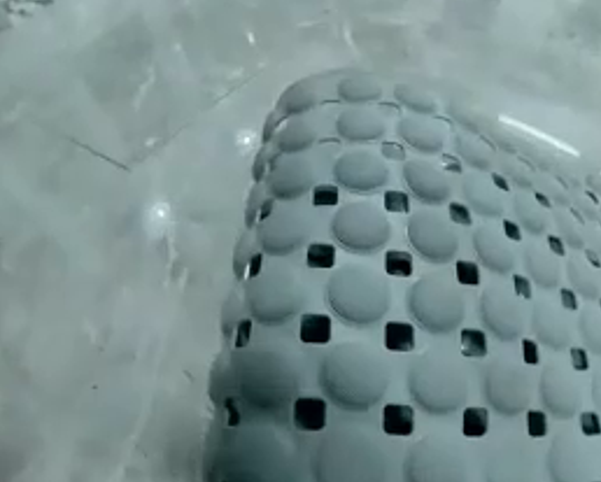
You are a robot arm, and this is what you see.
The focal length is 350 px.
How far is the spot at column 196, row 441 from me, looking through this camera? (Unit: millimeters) 141 mm
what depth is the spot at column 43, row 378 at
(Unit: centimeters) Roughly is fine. 17 cm
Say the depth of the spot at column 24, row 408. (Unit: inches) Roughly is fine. 6 in
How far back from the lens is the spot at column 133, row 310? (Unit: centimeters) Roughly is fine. 19 cm
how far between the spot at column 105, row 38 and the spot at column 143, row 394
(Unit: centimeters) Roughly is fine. 53 cm
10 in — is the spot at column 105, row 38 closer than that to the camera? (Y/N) N
